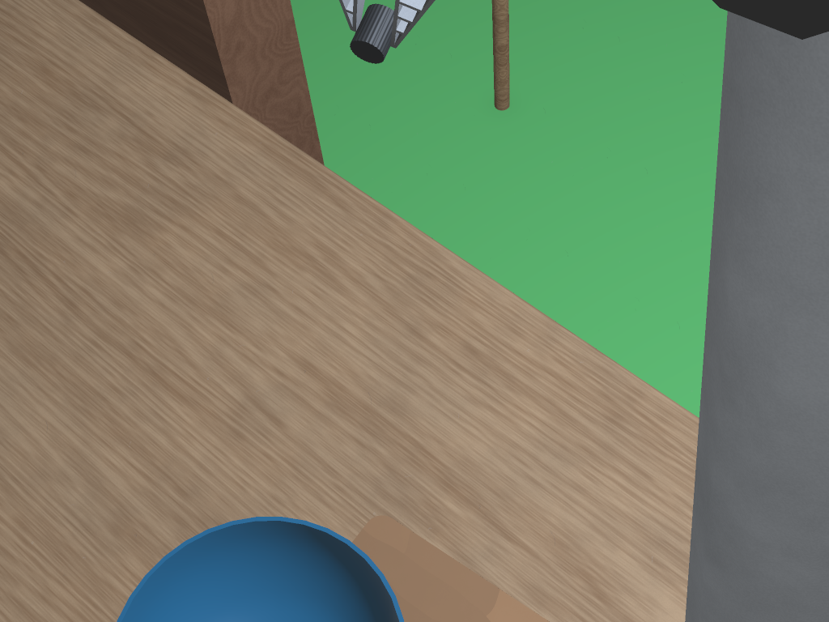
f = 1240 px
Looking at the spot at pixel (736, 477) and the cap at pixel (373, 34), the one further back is the cap at pixel (373, 34).
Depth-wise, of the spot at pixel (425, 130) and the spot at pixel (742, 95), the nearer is the spot at pixel (742, 95).
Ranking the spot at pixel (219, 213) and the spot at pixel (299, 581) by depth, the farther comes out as the spot at pixel (219, 213).
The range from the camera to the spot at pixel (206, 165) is 1.077 m.
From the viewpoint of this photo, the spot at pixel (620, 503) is 0.882 m away.
